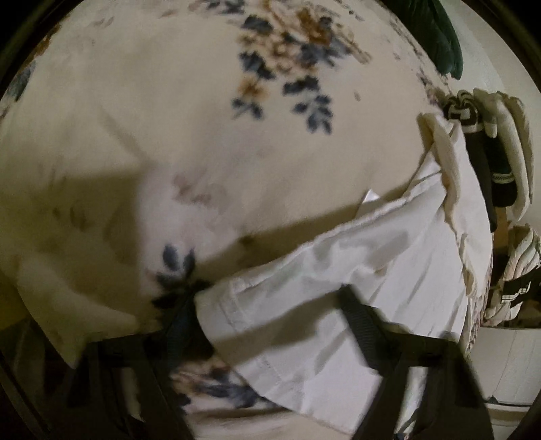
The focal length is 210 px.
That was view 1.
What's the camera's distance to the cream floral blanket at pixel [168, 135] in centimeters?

10.0 centimetres

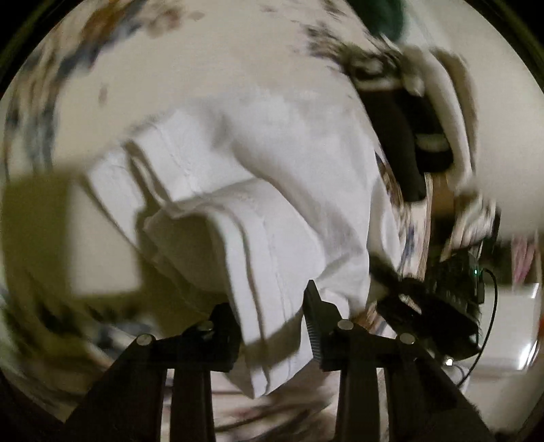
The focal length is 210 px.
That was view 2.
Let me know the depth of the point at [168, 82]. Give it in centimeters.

11.0 centimetres

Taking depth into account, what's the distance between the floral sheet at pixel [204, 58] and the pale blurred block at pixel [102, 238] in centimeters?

16.2 centimetres

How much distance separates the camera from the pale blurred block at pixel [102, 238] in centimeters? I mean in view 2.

9.4 centimetres

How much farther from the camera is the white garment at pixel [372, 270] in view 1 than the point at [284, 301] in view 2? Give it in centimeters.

3.7 centimetres

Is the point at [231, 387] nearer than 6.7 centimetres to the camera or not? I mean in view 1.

no

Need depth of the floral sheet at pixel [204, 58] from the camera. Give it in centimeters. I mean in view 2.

12.6 centimetres

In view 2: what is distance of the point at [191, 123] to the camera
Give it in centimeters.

11.8 centimetres

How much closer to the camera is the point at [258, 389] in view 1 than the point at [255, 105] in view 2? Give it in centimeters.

4.0 centimetres

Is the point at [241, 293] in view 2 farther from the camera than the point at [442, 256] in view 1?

no

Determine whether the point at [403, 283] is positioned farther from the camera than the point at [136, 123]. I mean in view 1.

yes

